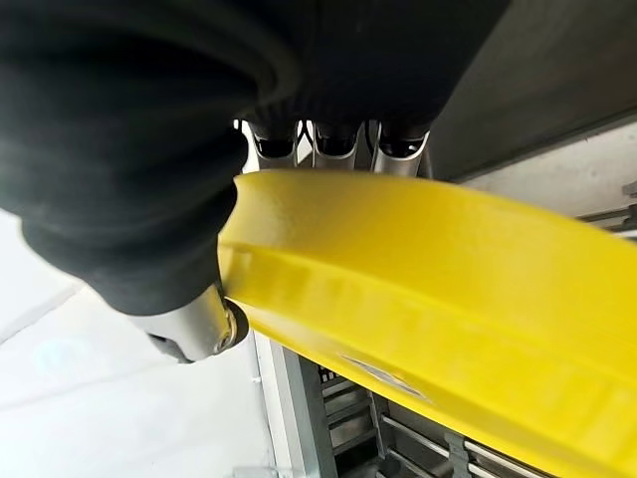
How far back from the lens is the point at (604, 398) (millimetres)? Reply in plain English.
The point at (604, 398) is at a depth of 68 millimetres.
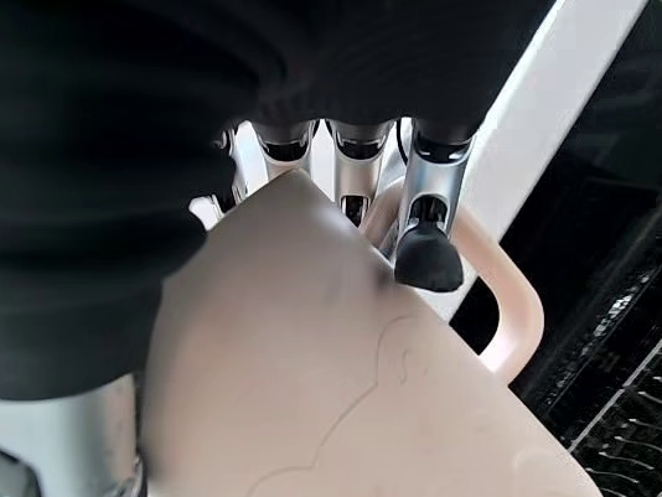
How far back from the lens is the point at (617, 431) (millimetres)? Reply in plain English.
The point at (617, 431) is at a depth of 347 millimetres.
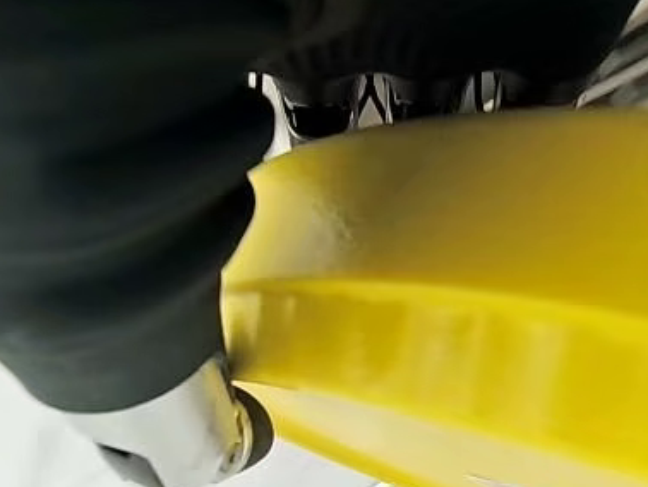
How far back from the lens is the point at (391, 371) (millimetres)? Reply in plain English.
The point at (391, 371) is at a depth of 84 millimetres.
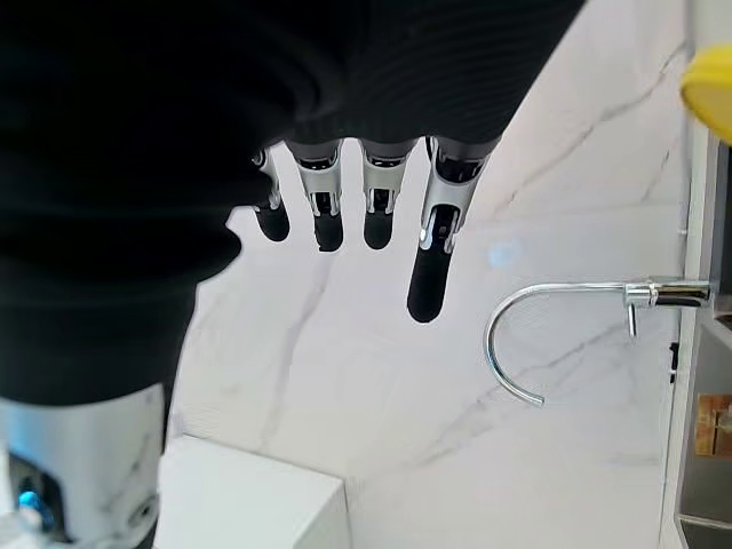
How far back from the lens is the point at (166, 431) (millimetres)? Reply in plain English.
The point at (166, 431) is at a depth of 77 millimetres.
